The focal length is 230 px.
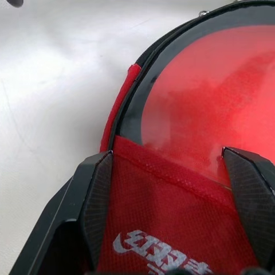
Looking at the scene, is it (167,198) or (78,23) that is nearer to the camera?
(167,198)

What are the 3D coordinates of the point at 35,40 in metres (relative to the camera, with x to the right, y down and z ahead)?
(-0.089, -0.085, 0.199)

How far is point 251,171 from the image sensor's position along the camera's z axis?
0.240 ft

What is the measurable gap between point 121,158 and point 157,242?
38 mm

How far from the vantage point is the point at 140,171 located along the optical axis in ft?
0.331

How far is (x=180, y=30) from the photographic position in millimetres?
127

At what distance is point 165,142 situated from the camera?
0.357ft

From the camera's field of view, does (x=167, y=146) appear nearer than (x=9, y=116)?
Yes

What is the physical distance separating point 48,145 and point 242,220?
11.4 centimetres

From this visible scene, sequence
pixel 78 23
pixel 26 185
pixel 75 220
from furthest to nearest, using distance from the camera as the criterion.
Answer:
pixel 78 23 > pixel 26 185 > pixel 75 220

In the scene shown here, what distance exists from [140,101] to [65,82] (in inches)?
3.16

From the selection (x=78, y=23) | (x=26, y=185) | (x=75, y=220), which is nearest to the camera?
(x=75, y=220)

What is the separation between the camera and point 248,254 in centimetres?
7.8

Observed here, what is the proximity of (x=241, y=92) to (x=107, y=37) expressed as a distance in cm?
12.8

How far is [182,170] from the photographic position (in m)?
0.099

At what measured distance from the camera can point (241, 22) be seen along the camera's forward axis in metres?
0.137

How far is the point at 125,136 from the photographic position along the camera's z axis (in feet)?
0.360

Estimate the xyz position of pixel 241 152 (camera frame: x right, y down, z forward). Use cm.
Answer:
(4.0, 0.6, 8.5)

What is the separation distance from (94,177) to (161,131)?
0.163 feet

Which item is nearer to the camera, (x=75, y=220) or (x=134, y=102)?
(x=75, y=220)

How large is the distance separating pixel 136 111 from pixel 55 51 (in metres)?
0.117

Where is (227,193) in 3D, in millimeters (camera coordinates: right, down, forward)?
(37, 23, 92)

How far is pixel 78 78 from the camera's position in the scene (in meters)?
0.172
